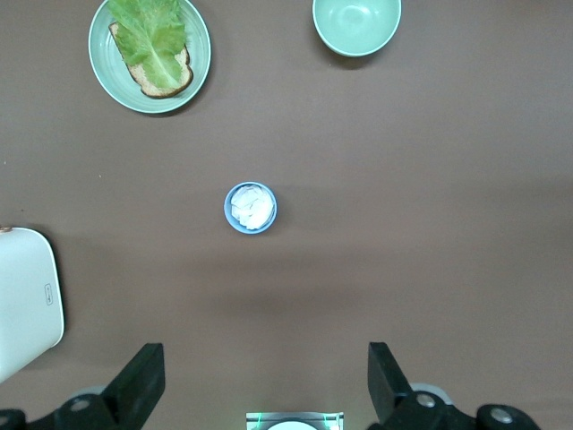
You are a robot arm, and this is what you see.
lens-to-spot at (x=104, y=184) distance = 0.622 metres.
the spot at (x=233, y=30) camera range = 0.580 metres.
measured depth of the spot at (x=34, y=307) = 0.570 metres.
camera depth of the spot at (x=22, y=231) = 0.604 metres.
